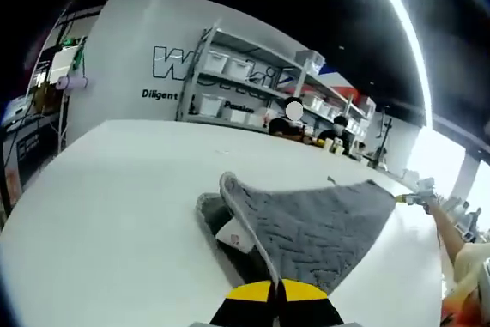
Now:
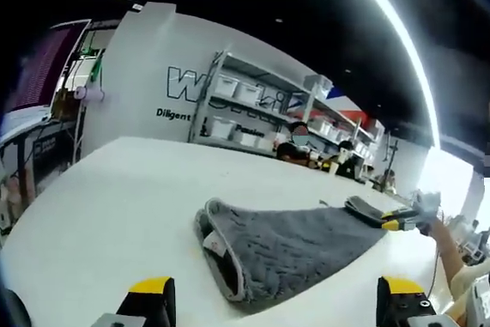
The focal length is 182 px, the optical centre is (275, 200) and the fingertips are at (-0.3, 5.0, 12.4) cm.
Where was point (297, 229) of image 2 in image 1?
[315, 213]
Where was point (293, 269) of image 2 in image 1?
[325, 263]
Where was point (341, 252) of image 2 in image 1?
[362, 237]
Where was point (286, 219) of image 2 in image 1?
[300, 201]
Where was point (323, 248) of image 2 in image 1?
[344, 233]
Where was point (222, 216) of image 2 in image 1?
[237, 197]
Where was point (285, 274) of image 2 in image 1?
[318, 271]
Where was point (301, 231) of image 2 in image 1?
[319, 215]
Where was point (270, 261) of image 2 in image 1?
[297, 255]
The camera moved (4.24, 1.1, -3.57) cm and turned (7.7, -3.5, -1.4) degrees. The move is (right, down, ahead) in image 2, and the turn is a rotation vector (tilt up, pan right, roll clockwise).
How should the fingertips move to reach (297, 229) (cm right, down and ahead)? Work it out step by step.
In image 1: (315, 213)
Lens distortion: small
Without the rotation = (315, 213) rotated by (-7.7, 3.5, 1.4) degrees = (327, 240)
Parallax in x = 327 - 297 = 30 px
Pixels from centre = 327 - 275 = 52 px
Depth = (focal length · move right - pixels from centre · move ahead) / parallax = (182 · 4.24 - 52 · (-3.57)) / 30 = (771.68 - (-185.64)) / 30 = 957.32 / 30 = 31.9 cm
Right of the camera = (x - centre x) · depth / focal length = (297 - 275) · 31.9 / 182 = 3.9 cm
Down from the camera = (y - centre y) · depth / focal length = (229 - 200) · 31.9 / 182 = 5.1 cm
Offset = (right, down, depth) - fingertips = (3.9, 5.1, 31.9) - (-0.3, 5.0, 12.4) = (4.2, 0.1, 19.5) cm
If I closed now, would that point be between the fingertips? no
